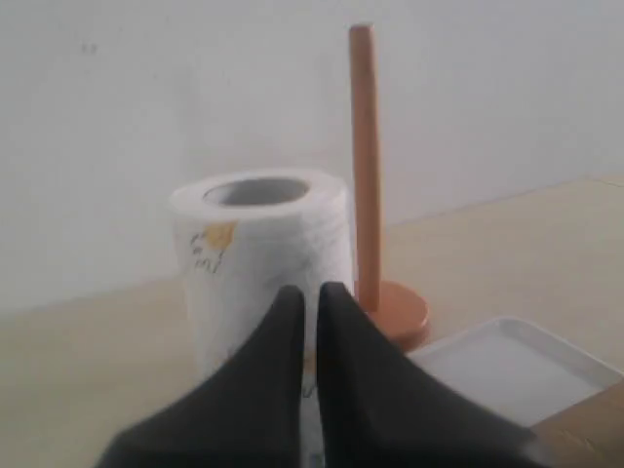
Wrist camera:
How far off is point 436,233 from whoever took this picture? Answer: 0.759 m
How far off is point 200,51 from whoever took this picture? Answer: 0.591 m
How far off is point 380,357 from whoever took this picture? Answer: 0.081 m
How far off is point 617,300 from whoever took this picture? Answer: 0.549 m
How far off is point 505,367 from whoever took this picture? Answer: 0.457 m
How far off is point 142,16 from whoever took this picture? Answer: 0.555 m
